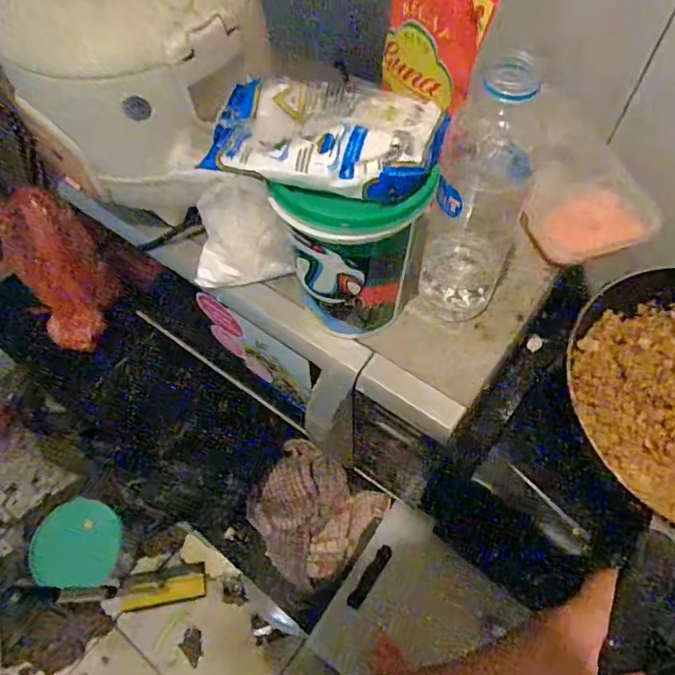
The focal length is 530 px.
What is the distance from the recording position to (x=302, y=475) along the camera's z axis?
2.004ft

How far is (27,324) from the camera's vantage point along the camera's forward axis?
1.042ft

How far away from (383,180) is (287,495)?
41.5cm

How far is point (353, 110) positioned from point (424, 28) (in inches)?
5.96

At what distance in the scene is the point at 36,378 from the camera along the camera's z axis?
350 millimetres

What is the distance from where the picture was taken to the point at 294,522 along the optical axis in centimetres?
60.2

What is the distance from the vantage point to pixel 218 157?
0.310 m

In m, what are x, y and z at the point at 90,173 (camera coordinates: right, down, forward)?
(-0.197, -0.131, 0.421)

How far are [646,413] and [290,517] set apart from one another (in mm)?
390

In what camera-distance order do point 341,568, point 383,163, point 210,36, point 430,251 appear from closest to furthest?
point 383,163
point 210,36
point 430,251
point 341,568

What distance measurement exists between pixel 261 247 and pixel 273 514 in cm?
31.7

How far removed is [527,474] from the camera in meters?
0.533

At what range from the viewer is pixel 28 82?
0.345 m

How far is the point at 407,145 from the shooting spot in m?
0.298

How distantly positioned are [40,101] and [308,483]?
449 mm

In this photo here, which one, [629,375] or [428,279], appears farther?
[629,375]

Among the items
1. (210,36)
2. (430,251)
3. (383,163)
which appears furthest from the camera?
(430,251)

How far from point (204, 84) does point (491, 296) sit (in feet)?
0.931

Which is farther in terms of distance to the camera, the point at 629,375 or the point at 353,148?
the point at 629,375

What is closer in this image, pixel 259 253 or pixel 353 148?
pixel 353 148

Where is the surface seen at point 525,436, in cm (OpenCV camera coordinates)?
(19.1, 10.1, 53.7)

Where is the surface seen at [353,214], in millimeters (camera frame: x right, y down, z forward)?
(9, -74, 318)

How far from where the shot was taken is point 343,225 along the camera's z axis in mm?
326
